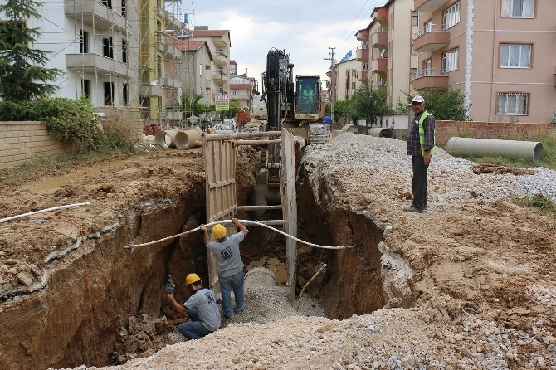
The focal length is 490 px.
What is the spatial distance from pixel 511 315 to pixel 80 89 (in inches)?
969

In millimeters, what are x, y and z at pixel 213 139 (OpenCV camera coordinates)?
(-1324, -931, 10062)

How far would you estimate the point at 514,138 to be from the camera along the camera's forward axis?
60.0 ft

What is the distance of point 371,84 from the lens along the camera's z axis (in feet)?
126

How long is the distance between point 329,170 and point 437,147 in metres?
7.72

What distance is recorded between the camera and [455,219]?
7.12 m

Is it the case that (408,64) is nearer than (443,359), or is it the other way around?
(443,359)

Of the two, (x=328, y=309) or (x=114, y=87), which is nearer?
(x=328, y=309)

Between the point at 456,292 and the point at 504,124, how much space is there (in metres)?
16.0

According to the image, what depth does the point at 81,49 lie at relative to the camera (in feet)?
82.4

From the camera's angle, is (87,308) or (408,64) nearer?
(87,308)

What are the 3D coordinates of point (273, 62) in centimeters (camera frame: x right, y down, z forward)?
(-13, -352, 1406)

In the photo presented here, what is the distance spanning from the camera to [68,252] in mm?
6047

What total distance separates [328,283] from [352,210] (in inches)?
94.2

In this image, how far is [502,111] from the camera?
87.0ft

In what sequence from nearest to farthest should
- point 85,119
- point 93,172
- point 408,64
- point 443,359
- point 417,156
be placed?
1. point 443,359
2. point 417,156
3. point 93,172
4. point 85,119
5. point 408,64

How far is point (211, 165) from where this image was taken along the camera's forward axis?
10.0 meters

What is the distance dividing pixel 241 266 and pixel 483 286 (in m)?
5.04

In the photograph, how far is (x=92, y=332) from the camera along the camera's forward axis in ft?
21.7

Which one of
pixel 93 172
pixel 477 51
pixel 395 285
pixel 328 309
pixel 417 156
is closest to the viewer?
pixel 395 285

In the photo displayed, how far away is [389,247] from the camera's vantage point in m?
6.22

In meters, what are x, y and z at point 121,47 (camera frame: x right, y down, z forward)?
(-9.09, -7.98, 28.39)

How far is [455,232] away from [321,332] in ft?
9.88
